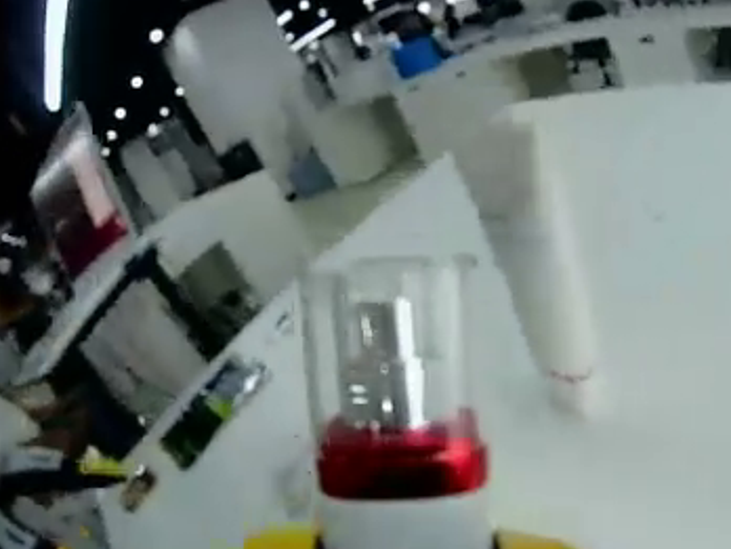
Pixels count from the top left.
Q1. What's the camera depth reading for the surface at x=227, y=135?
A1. Around 4.60 metres

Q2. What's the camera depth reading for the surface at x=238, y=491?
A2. Around 0.35 metres

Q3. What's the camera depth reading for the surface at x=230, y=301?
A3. Around 2.19 metres

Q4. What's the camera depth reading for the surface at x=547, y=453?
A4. Around 0.24 metres

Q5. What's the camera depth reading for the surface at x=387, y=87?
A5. Around 3.01 metres

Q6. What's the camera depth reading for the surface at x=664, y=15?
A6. Around 1.77 metres

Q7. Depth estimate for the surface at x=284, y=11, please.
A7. Around 4.75 metres

